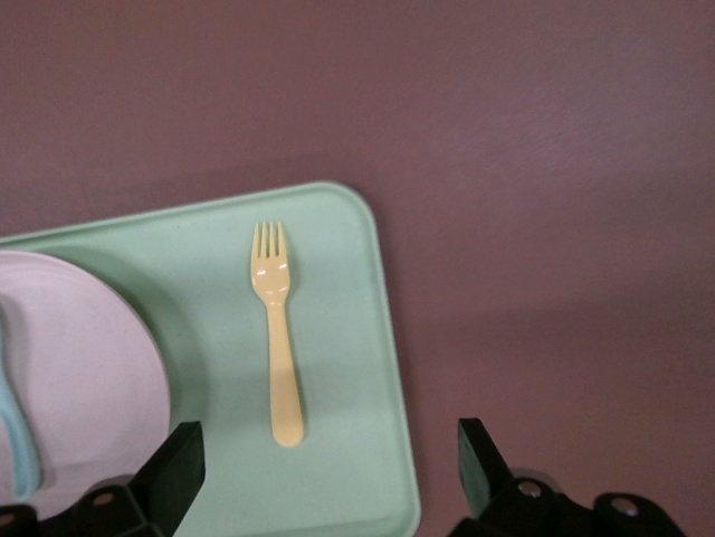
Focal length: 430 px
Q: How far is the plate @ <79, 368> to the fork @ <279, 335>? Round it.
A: 0.14 meters
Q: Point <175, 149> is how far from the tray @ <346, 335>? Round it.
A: 0.16 meters
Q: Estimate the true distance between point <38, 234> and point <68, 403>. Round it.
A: 0.12 meters
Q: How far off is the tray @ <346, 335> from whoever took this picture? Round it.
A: 0.29 meters
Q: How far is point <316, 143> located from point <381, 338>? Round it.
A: 0.13 meters
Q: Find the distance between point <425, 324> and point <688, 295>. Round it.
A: 0.17 meters
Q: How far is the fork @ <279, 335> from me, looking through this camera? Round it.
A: 0.29 meters
